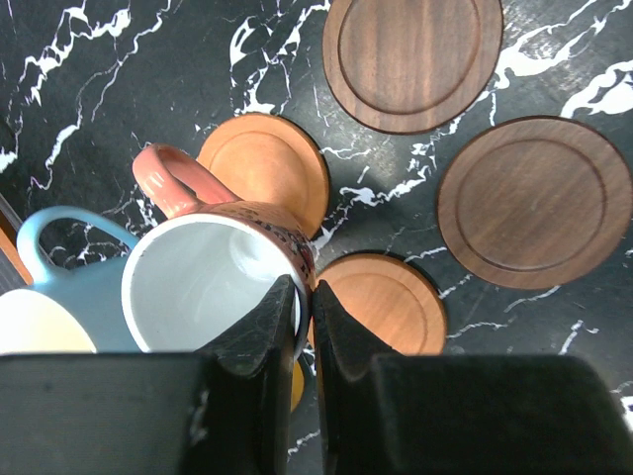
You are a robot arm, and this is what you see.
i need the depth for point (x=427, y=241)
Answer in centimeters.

22.3 cm

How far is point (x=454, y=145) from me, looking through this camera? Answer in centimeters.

20.6 cm

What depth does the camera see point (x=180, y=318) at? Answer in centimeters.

15.9 cm

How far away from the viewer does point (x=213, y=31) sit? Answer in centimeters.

23.1 cm

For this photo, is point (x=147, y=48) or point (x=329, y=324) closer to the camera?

point (x=329, y=324)

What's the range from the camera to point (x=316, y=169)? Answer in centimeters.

22.6 cm

